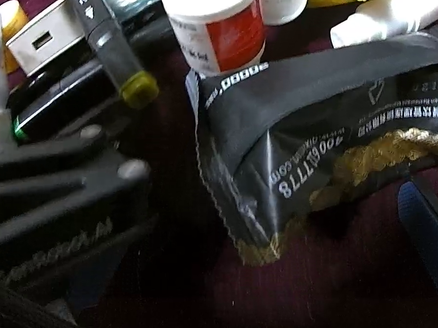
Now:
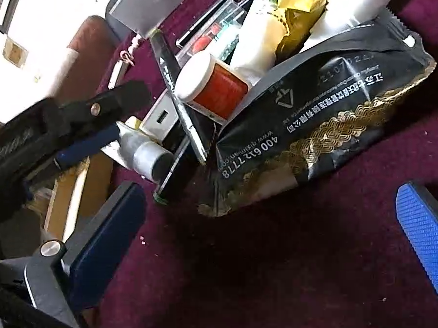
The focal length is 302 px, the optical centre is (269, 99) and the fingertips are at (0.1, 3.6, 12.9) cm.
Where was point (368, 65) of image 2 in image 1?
out of view
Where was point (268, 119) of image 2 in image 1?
[350, 113]
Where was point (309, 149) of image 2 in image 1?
[361, 161]
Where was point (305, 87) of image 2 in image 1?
[399, 88]
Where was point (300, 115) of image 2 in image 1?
[374, 116]
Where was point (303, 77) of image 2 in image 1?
[406, 76]
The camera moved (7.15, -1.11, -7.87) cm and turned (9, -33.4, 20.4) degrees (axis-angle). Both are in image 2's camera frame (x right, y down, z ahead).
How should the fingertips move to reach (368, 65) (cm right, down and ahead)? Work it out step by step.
Match in image 1: out of view, so can't triangulate
Estimated depth ≈ 11.9 cm
Right of the camera ≈ 4.1 cm
Down from the camera ≈ -1.4 cm
Offset = (right, down, depth) - fingertips = (4.1, -1.4, 11.9) - (0.1, 3.6, 12.9) = (4.0, -5.0, -1.0) cm
Between the fingers? no
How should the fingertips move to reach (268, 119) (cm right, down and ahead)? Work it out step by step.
Match in image 1: (350, 113)
Lens distortion: small
Corrected for the turn = (350, 113) rotated by (-9, 33.4, -20.4) degrees = (619, 94)
Disparity in x = 619 - 268 = 351 px
Pixels from centre = 619 - 269 = 350 px
Depth = (focal length * move right - pixels from centre * move ahead) / disparity = (302 * 7.15 - 350 * (-7.87)) / 351 = (2159.3 - (-2754.5)) / 351 = 4913.8 / 351 = 14.0 cm
Right of the camera = (x - centre x) * depth / focal length = (268 - 269) * 14.0 / 302 = 0.0 cm
Down from the camera = (y - centre y) * depth / focal length = (119 - 99) * 14.0 / 302 = 0.9 cm
Offset = (right, down, depth) - fingertips = (0.0, 0.9, 14.0) - (0.1, 3.6, 12.9) = (-0.1, -2.7, 1.1) cm
Between the fingers? no
